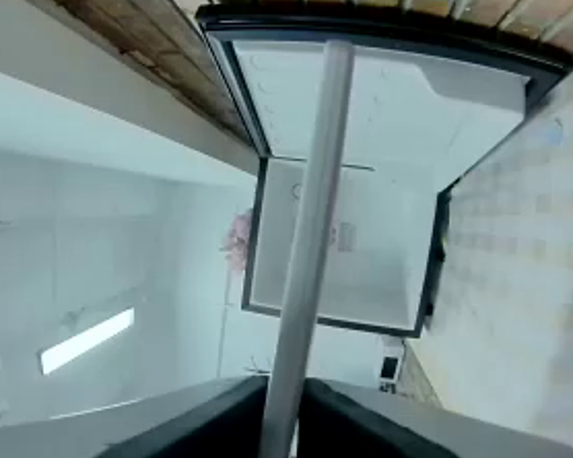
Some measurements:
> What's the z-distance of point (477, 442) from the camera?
roughly 6.0 centimeters
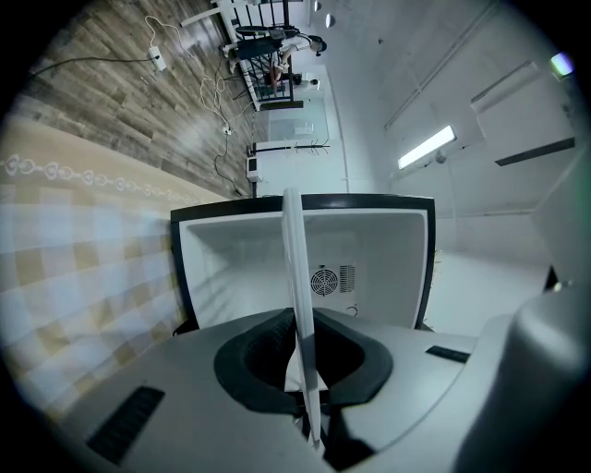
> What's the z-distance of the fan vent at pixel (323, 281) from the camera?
roughly 37.2 centimeters
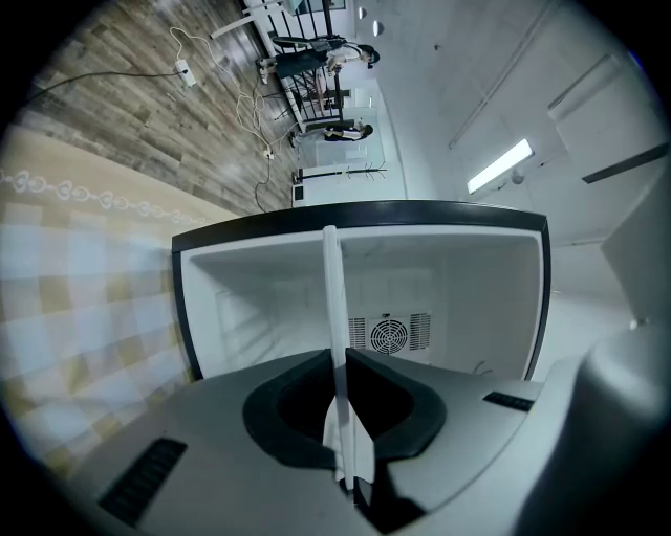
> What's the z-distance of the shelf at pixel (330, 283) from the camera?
roughly 9.4 centimeters
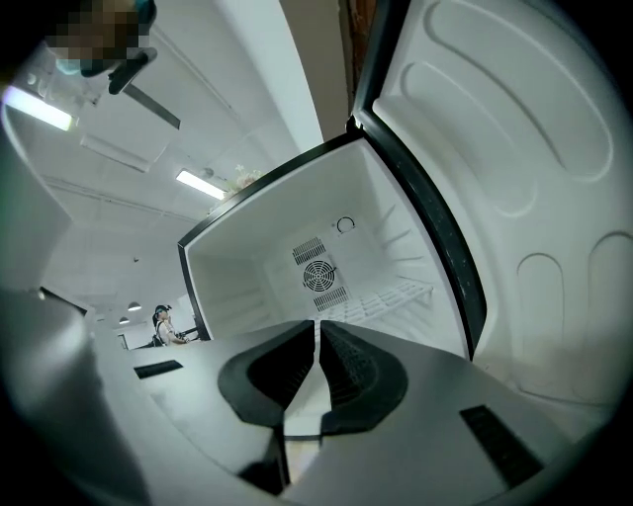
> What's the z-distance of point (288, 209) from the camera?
roughly 29.3 centimeters
